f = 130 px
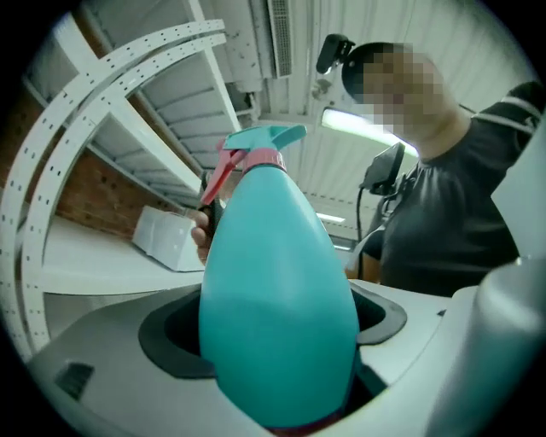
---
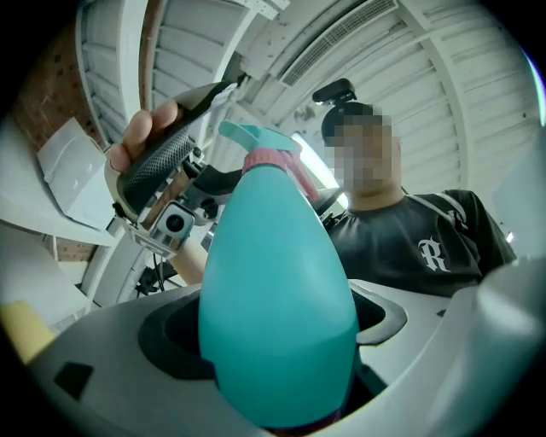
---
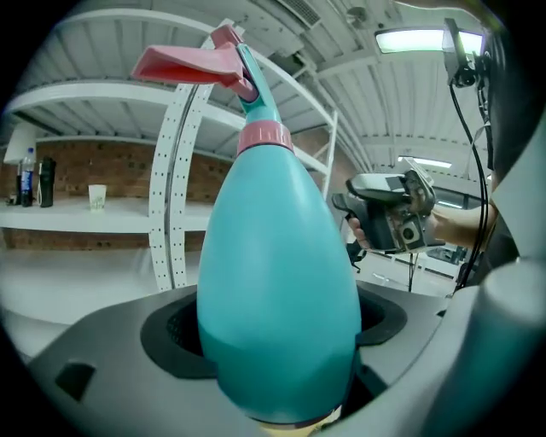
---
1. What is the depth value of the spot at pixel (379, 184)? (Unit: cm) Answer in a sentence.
Relative to the camera, the spot at pixel (379, 184) sits at a depth of 13.1 cm.
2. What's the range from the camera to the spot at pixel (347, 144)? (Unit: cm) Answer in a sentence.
The spot at pixel (347, 144) has a depth from the camera of 221.0 cm.
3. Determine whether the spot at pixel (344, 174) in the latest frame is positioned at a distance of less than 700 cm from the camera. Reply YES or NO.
YES
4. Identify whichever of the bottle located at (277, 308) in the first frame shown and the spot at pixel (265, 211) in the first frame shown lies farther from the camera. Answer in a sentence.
Seen from the camera, of the bottle located at (277, 308) in the first frame shown and the spot at pixel (265, 211) in the first frame shown the further one is the spot at pixel (265, 211) in the first frame shown.
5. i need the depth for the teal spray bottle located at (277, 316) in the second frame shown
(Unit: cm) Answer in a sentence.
The camera depth at the teal spray bottle located at (277, 316) in the second frame shown is 5.1 cm.
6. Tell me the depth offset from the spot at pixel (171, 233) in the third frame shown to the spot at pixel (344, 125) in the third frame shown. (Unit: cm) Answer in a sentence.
From the viewpoint, the spot at pixel (344, 125) in the third frame shown is farther than the spot at pixel (171, 233) in the third frame shown by approximately 126.6 cm.
